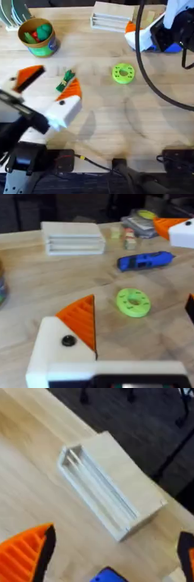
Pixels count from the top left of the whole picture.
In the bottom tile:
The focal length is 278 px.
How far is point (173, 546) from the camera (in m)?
0.537
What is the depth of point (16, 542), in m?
0.176
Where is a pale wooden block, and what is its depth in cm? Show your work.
Pixel: (107, 483)
Edge pixels: (84, 502), (133, 461)
Span in pixels = sqrt((133 - 84)**2 + (502 - 461)**2) = 64 px
True span ~ 12.4 cm
Distance = focal length * true span / span in pixels = 278 * 12.4 / 64 = 53.9 cm
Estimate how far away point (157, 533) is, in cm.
53.7
